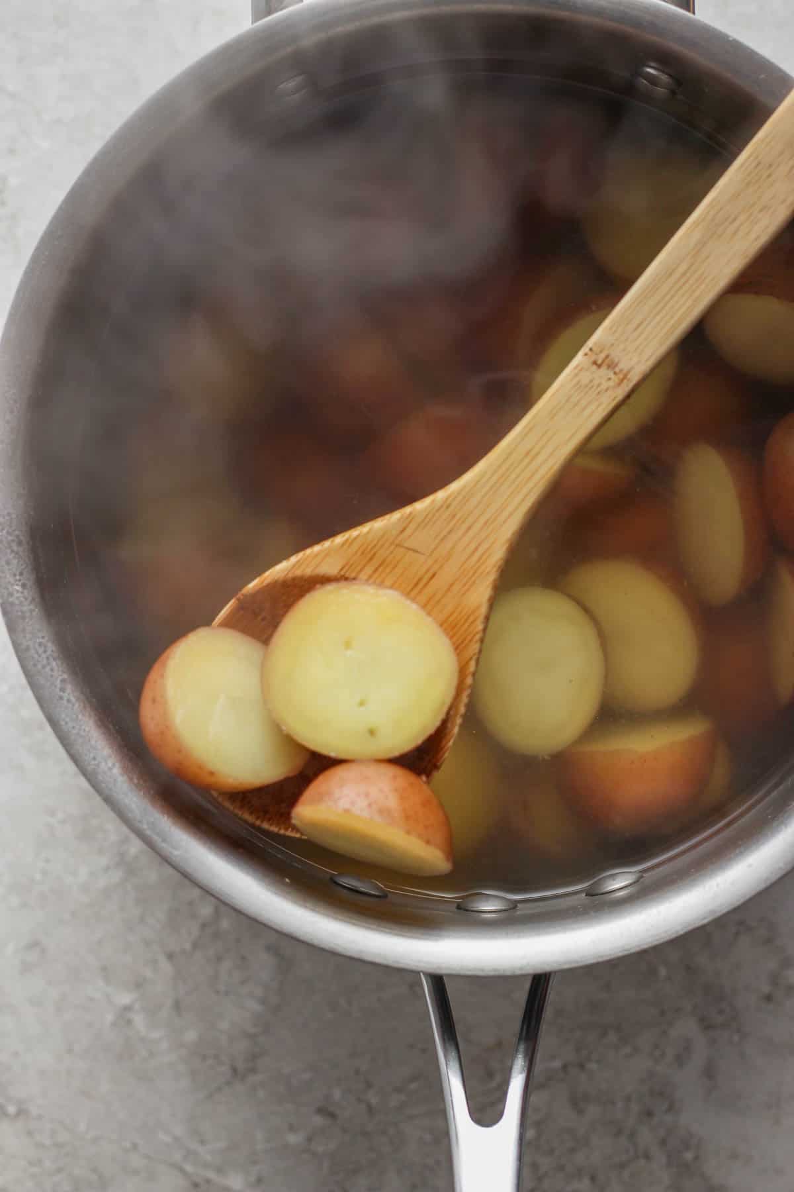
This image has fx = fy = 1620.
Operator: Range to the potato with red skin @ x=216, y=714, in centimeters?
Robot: 38.1 cm
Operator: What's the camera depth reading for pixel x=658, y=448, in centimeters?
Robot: 42.7 cm
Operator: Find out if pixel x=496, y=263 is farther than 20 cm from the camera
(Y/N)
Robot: Y
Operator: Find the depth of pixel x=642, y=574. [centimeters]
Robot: 42.5 cm
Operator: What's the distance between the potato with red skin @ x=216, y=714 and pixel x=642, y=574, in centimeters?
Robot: 12.1 cm
